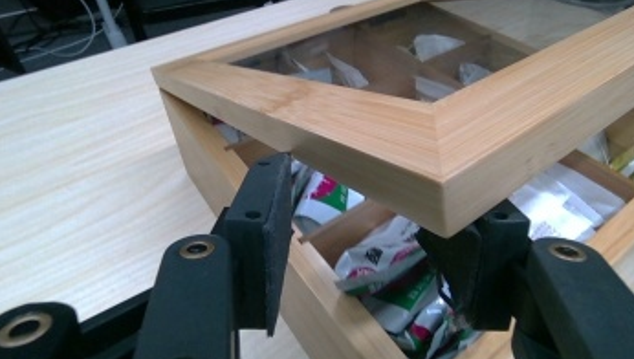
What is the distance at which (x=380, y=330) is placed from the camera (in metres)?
0.14

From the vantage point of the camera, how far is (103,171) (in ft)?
0.99

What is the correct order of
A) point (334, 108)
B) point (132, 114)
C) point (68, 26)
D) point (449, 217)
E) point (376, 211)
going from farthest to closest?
1. point (68, 26)
2. point (132, 114)
3. point (376, 211)
4. point (334, 108)
5. point (449, 217)

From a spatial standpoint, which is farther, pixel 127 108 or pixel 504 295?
pixel 127 108

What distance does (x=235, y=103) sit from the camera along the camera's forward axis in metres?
0.15

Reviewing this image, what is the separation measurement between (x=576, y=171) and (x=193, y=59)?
0.742 feet

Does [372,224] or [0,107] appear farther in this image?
[0,107]

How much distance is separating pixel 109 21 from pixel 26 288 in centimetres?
184.0

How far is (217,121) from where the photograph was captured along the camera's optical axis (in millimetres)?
218

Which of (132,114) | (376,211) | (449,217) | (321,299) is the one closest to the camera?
(449,217)

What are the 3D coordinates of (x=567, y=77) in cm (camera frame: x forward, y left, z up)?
(8.9, -5.7, 2.3)

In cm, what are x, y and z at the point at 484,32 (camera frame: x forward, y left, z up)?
(25.5, -11.0, 9.7)

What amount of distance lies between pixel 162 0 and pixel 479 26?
1082 millimetres

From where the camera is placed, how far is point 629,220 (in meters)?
0.16

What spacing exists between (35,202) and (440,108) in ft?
0.98

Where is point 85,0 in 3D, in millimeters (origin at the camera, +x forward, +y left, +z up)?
(1879, 1103, 852)

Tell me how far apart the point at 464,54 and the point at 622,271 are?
0.16 m

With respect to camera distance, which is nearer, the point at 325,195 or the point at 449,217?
the point at 449,217

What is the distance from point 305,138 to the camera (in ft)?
0.32

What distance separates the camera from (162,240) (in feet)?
0.84

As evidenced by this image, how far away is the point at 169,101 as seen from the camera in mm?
241

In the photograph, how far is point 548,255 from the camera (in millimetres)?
63

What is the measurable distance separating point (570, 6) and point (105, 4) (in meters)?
1.94
